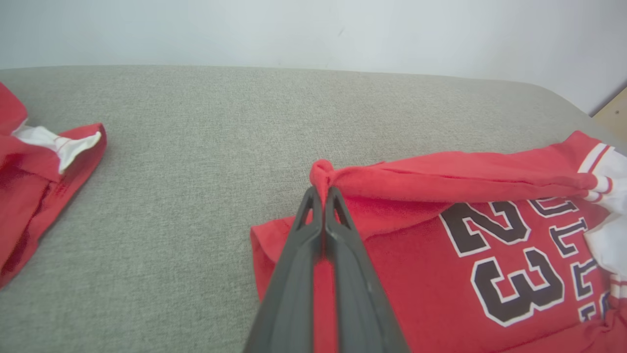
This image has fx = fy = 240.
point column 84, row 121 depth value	193 millimetres
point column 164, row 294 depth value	126 millimetres
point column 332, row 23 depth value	451 millimetres
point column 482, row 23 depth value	530 millimetres
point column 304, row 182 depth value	186 millimetres
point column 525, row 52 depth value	625 millimetres
